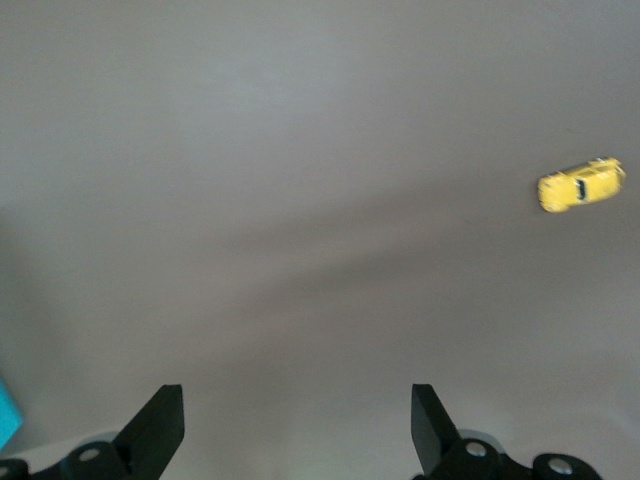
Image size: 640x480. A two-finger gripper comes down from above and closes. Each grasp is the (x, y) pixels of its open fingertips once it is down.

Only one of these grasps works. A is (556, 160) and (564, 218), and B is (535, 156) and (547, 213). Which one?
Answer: A

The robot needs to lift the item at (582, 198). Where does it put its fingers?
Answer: [[576, 160], [582, 206]]

